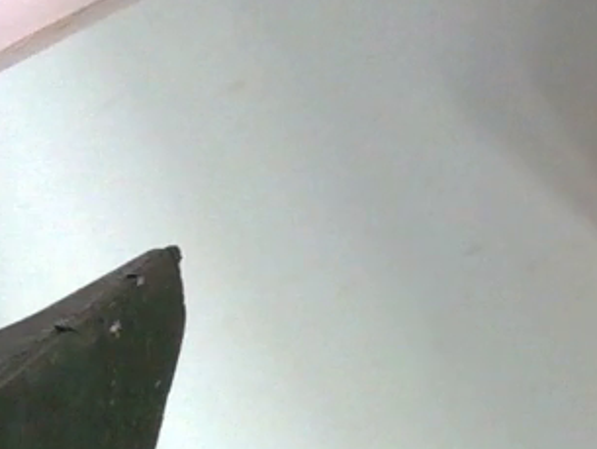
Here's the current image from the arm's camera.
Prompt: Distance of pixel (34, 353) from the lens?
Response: about 10.3 centimetres

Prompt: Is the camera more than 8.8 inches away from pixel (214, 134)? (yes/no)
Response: yes

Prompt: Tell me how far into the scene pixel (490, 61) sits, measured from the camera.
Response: about 50.4 centimetres

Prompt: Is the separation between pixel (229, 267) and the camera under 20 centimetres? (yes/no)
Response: no

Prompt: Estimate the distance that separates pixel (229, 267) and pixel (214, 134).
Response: about 8.2 centimetres

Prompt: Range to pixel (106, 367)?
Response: about 12.1 centimetres

